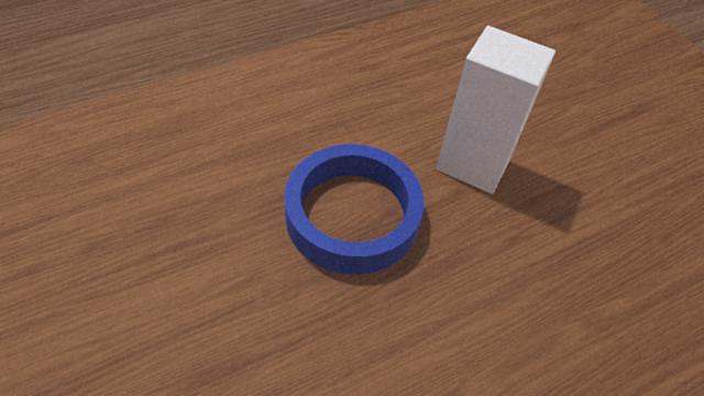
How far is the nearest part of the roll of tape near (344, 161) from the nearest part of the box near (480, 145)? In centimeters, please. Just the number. 3.2
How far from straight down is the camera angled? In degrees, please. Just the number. 37
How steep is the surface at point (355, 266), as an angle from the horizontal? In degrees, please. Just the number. 90
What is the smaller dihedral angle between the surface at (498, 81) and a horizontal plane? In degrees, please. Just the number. 90
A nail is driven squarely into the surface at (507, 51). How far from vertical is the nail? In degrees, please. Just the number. 0
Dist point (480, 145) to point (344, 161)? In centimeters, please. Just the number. 9.9
